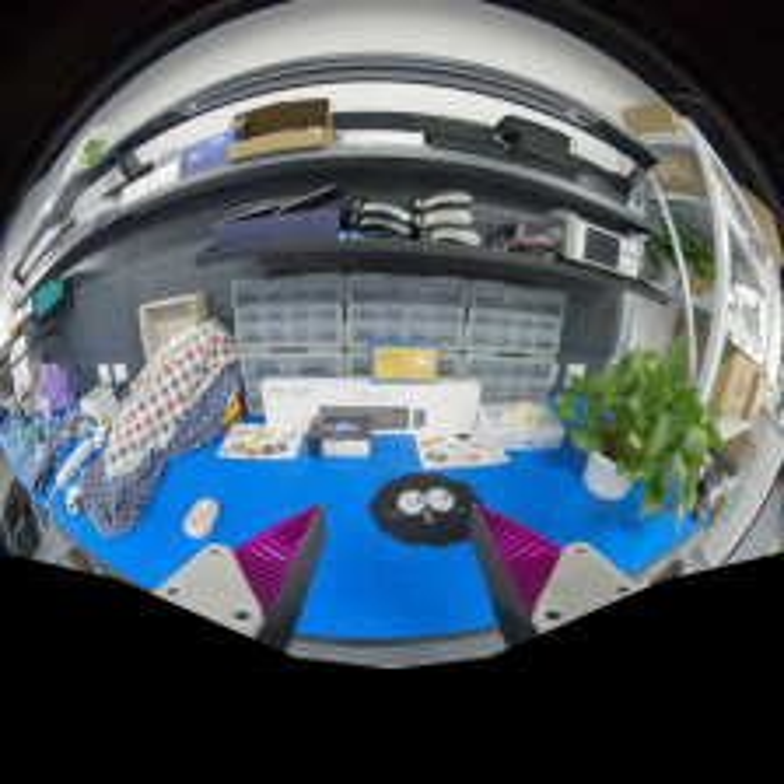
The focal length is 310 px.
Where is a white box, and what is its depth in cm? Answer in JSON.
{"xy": [288, 404], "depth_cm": 73.2}
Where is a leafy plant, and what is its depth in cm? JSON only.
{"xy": [642, 414], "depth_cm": 38.8}
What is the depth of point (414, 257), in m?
0.81
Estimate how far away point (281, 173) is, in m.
0.64
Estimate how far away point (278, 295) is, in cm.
68.3
